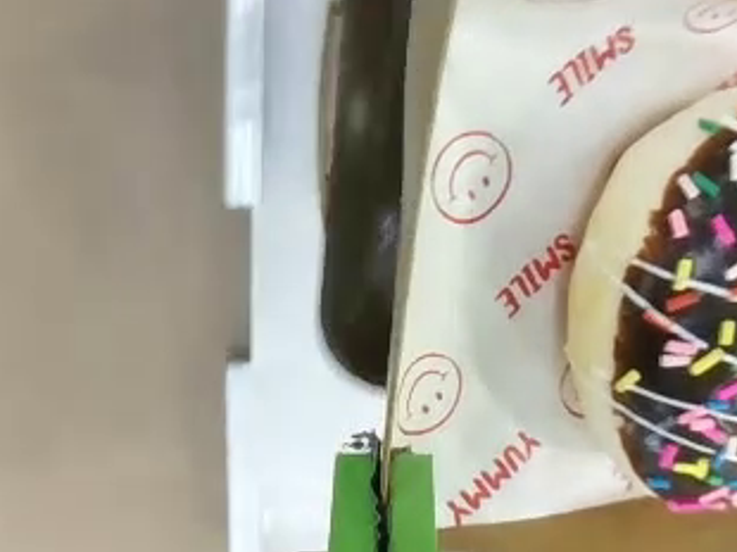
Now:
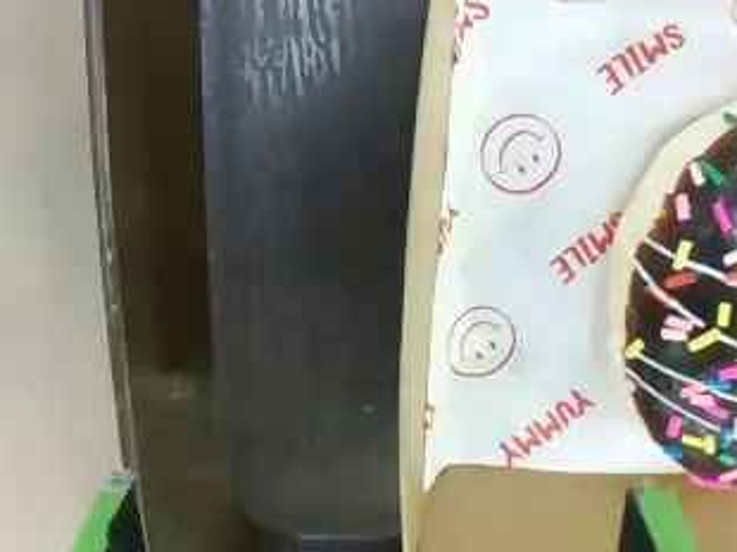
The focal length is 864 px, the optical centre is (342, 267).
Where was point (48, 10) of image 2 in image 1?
out of view
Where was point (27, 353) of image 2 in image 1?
[142, 232]
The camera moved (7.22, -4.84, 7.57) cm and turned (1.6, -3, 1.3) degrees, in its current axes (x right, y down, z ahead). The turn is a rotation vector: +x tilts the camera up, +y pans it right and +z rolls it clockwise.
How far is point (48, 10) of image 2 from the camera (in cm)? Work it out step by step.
In image 1: out of view, so can't triangulate
Estimated depth ≈ 37.4 cm
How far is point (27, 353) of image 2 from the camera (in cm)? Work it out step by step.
In image 1: (142, 232)
Lens distortion: too large to triangulate
Estimated depth ≈ 42.8 cm
